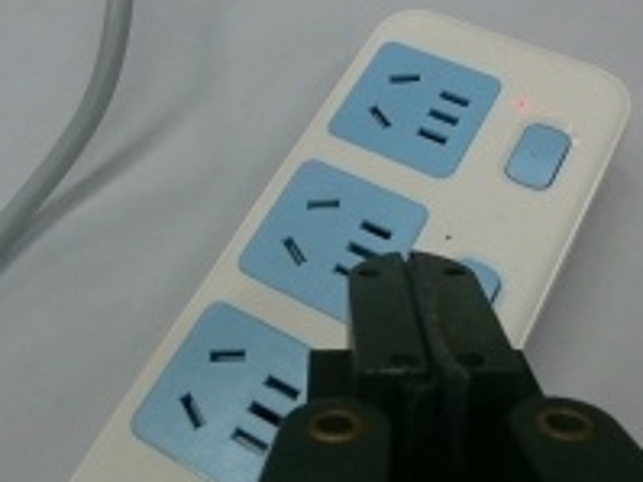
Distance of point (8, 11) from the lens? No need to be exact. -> 25 cm
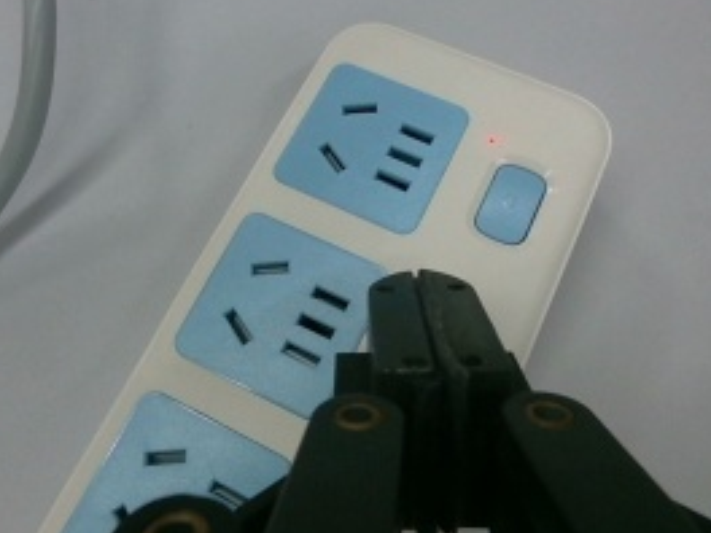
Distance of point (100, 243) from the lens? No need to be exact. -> 16 cm
